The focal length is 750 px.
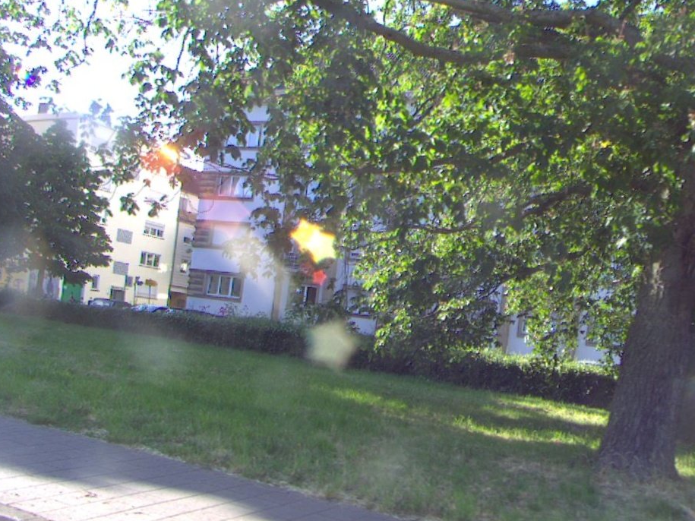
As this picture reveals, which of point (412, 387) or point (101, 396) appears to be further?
point (412, 387)

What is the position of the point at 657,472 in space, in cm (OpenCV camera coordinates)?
(344, 225, 786)

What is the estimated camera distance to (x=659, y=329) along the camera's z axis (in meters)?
8.18

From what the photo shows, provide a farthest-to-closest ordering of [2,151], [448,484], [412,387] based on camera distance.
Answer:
[2,151]
[412,387]
[448,484]

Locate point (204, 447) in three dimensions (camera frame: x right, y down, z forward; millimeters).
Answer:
(-1441, 1835, 7609)

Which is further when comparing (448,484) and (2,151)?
(2,151)

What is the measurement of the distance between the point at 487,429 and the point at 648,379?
498cm

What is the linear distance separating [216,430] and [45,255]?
34136mm

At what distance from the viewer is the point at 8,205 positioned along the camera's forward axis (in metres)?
26.7

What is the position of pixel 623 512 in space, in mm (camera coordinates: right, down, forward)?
(2522, 2209, 6469)

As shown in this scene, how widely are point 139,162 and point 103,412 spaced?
2.78 meters

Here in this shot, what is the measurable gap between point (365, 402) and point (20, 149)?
687 inches

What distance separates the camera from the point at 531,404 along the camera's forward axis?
2004 cm

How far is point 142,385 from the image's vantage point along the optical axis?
39.0 feet

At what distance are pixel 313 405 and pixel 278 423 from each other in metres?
3.11

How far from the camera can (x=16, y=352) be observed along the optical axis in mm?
15863

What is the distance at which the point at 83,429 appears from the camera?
8.16 m

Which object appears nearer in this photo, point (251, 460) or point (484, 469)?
point (251, 460)

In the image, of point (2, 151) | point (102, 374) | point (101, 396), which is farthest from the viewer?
point (2, 151)

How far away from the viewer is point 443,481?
678cm

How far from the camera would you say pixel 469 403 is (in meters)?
17.3

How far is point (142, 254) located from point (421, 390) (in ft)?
184

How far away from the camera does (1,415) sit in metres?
8.57
